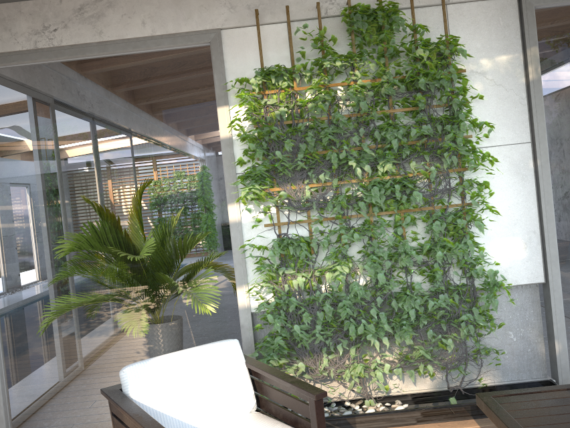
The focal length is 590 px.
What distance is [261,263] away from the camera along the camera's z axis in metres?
3.86

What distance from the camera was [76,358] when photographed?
159 inches

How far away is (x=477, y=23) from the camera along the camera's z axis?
394 cm

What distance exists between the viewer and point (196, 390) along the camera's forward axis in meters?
2.98

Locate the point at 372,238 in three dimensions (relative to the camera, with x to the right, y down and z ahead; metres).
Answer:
(0.57, 0.16, 3.86)

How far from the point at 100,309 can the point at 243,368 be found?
1.36 metres

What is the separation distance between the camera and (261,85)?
12.7 ft

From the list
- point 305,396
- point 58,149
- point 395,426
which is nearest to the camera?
point 305,396

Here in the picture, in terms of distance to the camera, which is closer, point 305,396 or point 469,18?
point 305,396

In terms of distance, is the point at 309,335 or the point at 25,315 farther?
the point at 25,315

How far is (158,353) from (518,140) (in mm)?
2819

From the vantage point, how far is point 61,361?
4.05m

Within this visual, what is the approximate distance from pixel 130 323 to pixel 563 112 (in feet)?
10.6

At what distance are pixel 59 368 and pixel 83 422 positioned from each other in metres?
0.40

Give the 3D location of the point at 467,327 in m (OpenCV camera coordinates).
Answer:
(1.18, 0.73, 3.86)

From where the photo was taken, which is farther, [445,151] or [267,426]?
[445,151]

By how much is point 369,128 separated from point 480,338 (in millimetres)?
1623

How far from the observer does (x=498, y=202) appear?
3.98 metres

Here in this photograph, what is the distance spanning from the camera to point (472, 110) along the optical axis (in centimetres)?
396

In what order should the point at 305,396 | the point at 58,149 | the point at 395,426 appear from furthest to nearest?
the point at 58,149 > the point at 395,426 > the point at 305,396

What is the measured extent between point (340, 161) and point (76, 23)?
1.98 meters

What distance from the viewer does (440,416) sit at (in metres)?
3.71

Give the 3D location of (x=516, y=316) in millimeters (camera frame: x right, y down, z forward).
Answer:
(1575, 697, 4073)
